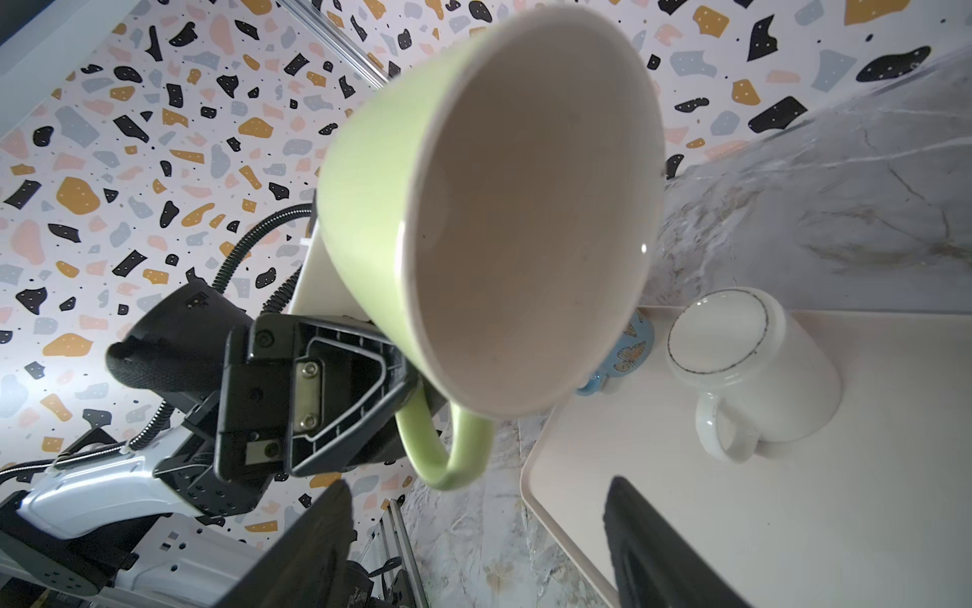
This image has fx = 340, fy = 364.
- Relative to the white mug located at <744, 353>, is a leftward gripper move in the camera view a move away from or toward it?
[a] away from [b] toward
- a
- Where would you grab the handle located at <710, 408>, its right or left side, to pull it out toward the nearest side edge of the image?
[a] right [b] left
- a
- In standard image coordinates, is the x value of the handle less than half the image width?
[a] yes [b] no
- b
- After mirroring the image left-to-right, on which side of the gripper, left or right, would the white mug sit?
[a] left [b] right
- a
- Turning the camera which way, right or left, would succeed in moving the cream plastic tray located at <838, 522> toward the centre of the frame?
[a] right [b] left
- a
